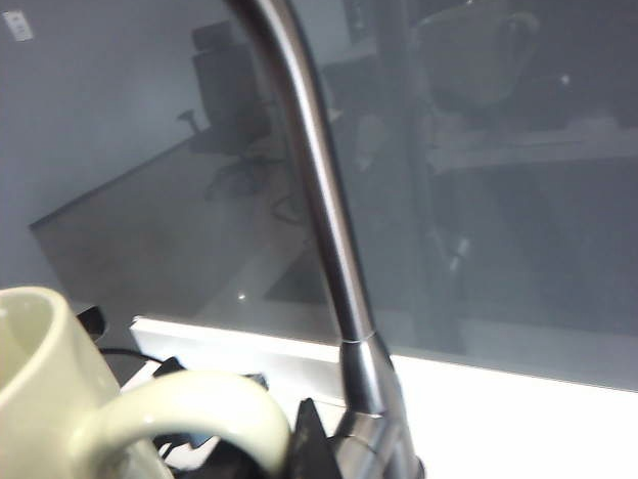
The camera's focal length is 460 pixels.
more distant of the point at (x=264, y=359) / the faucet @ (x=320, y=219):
The point at (x=264, y=359).
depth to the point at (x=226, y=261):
42.5 centimeters.
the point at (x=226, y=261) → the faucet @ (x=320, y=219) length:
19.0 centimeters.
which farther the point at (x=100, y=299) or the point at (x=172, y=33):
The point at (x=100, y=299).
